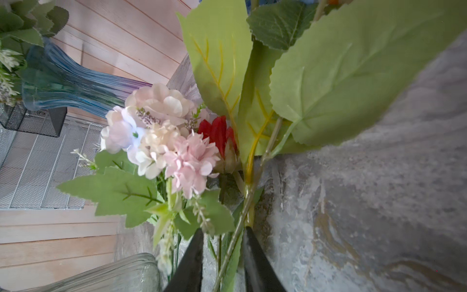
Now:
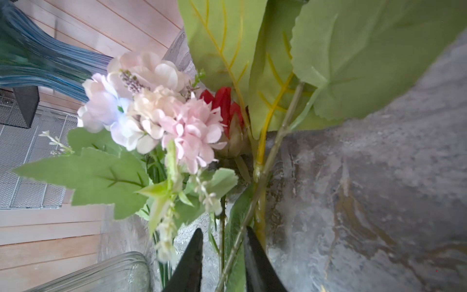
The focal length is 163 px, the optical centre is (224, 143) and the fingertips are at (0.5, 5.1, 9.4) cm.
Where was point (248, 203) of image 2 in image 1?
[239, 217]
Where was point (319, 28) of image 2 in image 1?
[291, 76]
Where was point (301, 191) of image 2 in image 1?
[287, 206]
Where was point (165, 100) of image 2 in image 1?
[169, 135]
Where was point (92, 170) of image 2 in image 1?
[112, 186]
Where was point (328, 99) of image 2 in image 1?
[304, 130]
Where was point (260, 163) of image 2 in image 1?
[249, 182]
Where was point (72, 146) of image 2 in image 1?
[96, 162]
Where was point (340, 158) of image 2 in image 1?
[319, 179]
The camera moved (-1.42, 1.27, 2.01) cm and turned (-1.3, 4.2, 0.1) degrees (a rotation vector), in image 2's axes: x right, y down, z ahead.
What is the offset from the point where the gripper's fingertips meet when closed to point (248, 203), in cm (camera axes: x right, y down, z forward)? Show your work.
Match in image 1: (239, 217)
Lens distortion: small
With the camera's turn undone = (239, 217) rotated by (1.3, -4.2, -0.1) degrees = (227, 212)
Parallax in x = 227 - 248 = -21 px
Pixels from centre = 227 - 224 = 3 px
Depth = (focal length × move right - pixels from centre × move ahead) / parallax = (163 × (-1.42) - 3 × 2.01) / (-21) = (-231.46 - 6.03) / (-21) = -237.49 / (-21) = 11.3 cm
Right of the camera ≈ 1.6 cm
Down from the camera ≈ 3.8 cm
From the fingertips = (right, down, depth) - fingertips = (1.6, 3.8, 11.3) - (0.5, 5.1, 9.4) = (1.1, -1.3, 1.9) cm
Between the fingers? no
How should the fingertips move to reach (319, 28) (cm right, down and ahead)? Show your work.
Match in image 1: (291, 76)
Lens distortion: small
With the camera's turn undone = (291, 76) rotated by (1.3, -4.2, -0.1) degrees = (278, 73)
Parallax in y = 73 - 28 = 45 px
Pixels from centre = 73 - 143 = -70 px
Depth = (focal length × move down - pixels from centre × move ahead) / parallax = (163 × 1.27 - (-70) × 2.01) / 45 = (207.01 - (-140.7)) / 45 = 347.71 / 45 = 7.7 cm
Right of the camera ≈ 4.5 cm
Down from the camera ≈ -5.1 cm
From the fingertips = (right, down, depth) - fingertips = (4.5, -5.1, 7.7) - (0.5, 5.1, 9.4) = (4.0, -10.2, -1.7) cm
Between the fingers? no
